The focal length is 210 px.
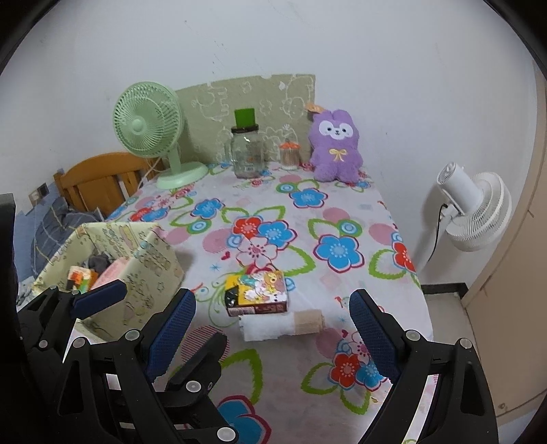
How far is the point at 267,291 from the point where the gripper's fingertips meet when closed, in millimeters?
119

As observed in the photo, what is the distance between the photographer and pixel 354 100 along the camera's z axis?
0.49 meters

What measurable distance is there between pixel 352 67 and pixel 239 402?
0.75 metres

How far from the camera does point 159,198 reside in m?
0.52

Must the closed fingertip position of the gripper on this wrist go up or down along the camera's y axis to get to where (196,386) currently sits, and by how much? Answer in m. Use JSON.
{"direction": "down", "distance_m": 0.033}

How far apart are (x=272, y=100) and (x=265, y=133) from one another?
109 millimetres

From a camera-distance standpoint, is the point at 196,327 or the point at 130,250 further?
the point at 130,250

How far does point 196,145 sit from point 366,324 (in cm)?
73.8

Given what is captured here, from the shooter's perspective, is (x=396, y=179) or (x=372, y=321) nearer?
(x=372, y=321)

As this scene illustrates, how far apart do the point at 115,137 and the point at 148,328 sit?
3.100 ft

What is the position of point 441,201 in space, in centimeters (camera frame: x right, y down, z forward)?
(67.0, -13.0, 62.3)

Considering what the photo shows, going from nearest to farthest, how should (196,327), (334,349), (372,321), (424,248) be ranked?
1. (372,321)
2. (334,349)
3. (196,327)
4. (424,248)

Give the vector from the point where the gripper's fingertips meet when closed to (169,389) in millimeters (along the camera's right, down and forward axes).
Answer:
(-48, 34, -61)

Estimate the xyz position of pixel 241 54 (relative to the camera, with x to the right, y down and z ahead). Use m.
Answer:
(-0.088, -0.531, 0.449)

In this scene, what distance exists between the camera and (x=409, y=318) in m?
0.21

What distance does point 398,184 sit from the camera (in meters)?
0.63

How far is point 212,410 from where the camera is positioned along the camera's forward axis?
0.221 feet

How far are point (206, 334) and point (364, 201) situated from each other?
0.41 metres

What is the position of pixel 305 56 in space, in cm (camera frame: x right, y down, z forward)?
(9.7, -50.6, 43.5)

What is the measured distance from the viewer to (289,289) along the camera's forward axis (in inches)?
10.65

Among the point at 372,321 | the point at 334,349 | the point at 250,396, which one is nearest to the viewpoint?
the point at 372,321

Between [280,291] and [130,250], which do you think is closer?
[280,291]

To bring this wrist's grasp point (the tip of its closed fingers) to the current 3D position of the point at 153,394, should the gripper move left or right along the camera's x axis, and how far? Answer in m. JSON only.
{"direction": "left", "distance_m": 0.039}

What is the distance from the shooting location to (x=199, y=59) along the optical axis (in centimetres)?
46.1

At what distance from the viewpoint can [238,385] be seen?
0.17 m

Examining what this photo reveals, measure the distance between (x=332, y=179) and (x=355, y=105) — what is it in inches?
10.15

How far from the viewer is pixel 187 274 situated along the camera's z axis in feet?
0.99
